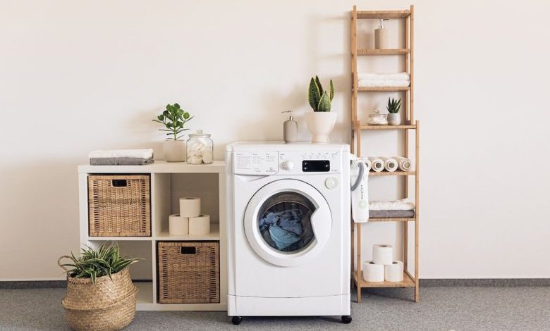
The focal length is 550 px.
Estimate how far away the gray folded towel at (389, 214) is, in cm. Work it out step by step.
Endpoints: (368, 214), (415, 213)
True size ≈ 25.0 cm
Size in the image = √((415 - 368)² + (214 - 213)²) = 47 px
Distance from the camera = focal length · true size / size in the image = 550 · 25.0 / 47 = 292.6 cm
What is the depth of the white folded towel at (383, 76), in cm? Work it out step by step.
Endpoints: (357, 75), (409, 75)
True size ≈ 28.6 cm
Size in the image = 409 - 357 = 52 px
Distance from the camera = focal length · true size / size in the image = 550 · 28.6 / 52 = 302.5 cm
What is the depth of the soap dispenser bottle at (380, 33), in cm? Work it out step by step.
Endpoints: (381, 18), (381, 49)
True size ≈ 17.3 cm
Size in the image = 49 - 18 = 31 px
Distance from the camera = focal length · true size / size in the image = 550 · 17.3 / 31 = 306.9 cm
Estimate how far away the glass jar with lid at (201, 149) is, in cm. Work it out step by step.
Endpoints: (199, 130), (199, 164)
True size ≈ 18.4 cm
Size in the image = 164 - 130 = 34 px
Distance from the camera = focal length · true size / size in the image = 550 · 18.4 / 34 = 297.6 cm
